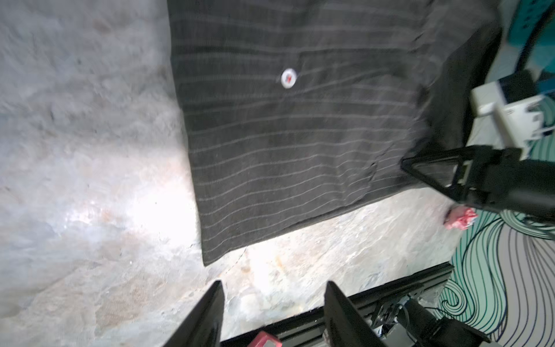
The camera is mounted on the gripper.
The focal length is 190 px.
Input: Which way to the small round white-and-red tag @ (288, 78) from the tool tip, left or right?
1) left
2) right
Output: 2
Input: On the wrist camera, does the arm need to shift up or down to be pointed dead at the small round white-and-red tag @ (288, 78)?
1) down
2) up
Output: 2
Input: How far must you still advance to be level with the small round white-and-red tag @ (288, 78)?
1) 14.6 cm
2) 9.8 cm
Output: 2
